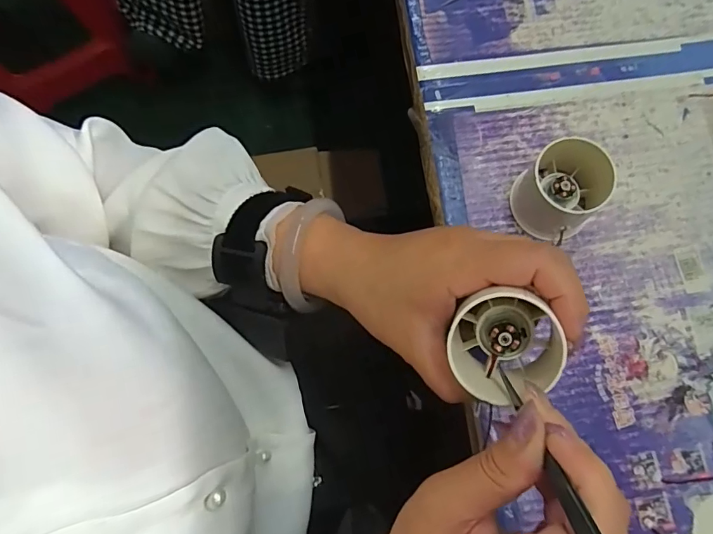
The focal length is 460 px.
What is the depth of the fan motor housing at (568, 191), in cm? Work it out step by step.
Endpoints: (601, 147), (523, 232)
True size: about 7.7 cm
Size in the image = sqrt((601 - 523)^2 + (232 - 147)^2) = 115 px
Distance from the camera = focal length * true size / size in the image = 460 * 7.7 / 115 = 30.8 cm
